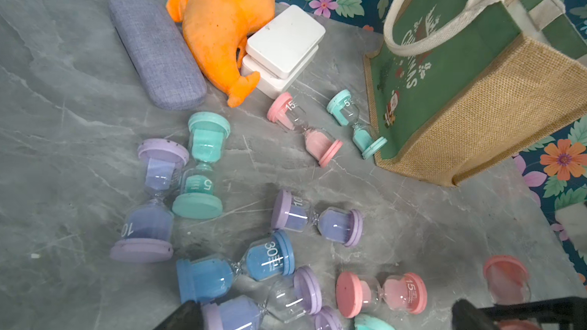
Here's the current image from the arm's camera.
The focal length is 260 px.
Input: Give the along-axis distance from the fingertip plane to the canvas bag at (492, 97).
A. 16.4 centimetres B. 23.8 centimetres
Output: B
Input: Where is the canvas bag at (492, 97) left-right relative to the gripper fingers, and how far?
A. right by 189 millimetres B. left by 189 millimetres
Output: A
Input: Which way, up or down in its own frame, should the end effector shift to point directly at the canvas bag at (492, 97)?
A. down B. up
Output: B
